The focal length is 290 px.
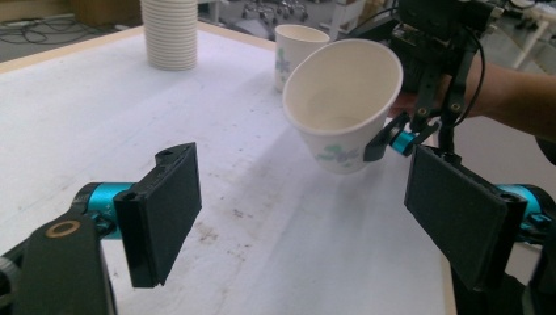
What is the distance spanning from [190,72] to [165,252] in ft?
1.252

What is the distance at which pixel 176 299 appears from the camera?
0.172m

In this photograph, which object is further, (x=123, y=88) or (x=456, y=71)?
(x=123, y=88)

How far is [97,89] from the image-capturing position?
341mm

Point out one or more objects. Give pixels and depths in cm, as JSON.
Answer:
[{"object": "cup", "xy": [340, 92], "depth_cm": 24.2}]

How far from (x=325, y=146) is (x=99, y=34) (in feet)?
7.983

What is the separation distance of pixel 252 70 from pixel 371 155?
31.1cm

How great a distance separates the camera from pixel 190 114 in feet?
1.083

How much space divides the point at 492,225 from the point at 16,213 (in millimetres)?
272

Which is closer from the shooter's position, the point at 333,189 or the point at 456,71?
the point at 456,71

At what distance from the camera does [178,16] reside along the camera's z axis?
0.370 metres

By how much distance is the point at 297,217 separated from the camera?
23.8 cm

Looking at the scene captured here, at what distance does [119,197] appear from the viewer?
0.223 feet

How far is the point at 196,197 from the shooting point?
0.098m

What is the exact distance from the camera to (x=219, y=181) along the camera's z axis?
0.836 ft

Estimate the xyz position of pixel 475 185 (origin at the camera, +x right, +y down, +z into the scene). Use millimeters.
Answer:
(51, 7, 73)

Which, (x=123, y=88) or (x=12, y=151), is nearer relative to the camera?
(x=12, y=151)

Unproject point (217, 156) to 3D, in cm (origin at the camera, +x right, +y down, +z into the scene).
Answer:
(-6.0, -0.1, 28.0)
